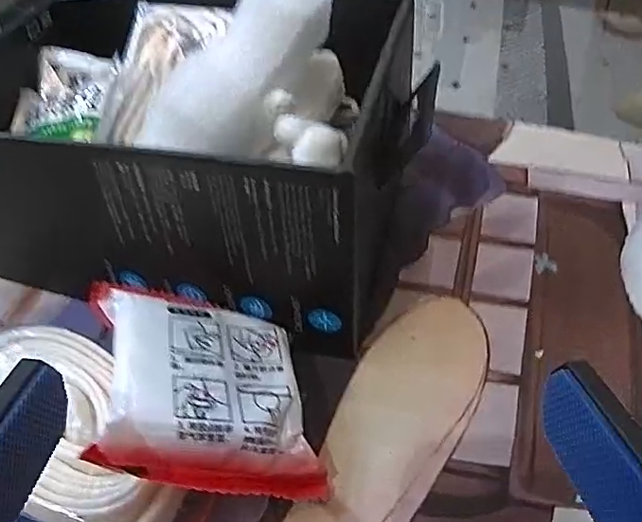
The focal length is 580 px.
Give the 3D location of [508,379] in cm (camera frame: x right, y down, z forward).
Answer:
(5.9, 3.8, 17.5)

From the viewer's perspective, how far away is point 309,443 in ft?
0.54

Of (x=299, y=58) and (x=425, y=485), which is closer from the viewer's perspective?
(x=425, y=485)

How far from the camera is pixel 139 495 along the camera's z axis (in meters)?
0.14

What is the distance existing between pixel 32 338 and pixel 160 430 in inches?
2.66

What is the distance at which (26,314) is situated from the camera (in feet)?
0.66

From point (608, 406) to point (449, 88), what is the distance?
0.26 m

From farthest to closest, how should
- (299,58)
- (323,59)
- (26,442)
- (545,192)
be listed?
(545,192) → (323,59) → (299,58) → (26,442)

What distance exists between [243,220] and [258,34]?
2.41 inches

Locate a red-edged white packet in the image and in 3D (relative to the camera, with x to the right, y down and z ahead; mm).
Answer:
[210,392], at (-27, 33, 142)

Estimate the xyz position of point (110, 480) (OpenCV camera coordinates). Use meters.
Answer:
(-0.054, 0.058, 0.137)

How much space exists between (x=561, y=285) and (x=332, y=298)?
9.1cm

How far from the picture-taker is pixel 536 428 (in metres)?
0.16

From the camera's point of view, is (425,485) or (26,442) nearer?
(26,442)

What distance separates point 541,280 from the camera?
0.20 meters

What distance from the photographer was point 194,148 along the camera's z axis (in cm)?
16.2

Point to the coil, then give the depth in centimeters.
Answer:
(107, 511), 13.1 centimeters

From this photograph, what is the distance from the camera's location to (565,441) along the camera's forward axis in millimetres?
99

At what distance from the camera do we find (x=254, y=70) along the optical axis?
0.17 m
